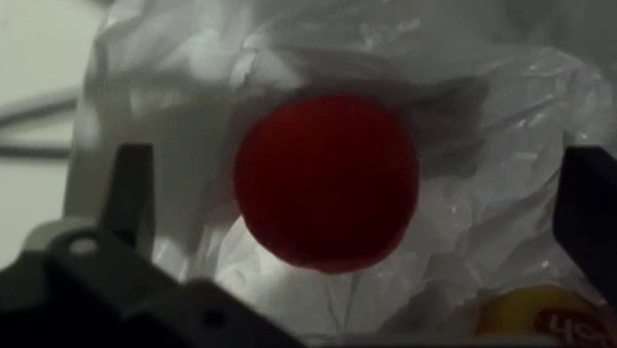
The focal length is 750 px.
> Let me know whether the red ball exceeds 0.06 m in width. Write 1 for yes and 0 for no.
0
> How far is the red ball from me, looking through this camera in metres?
0.175 m
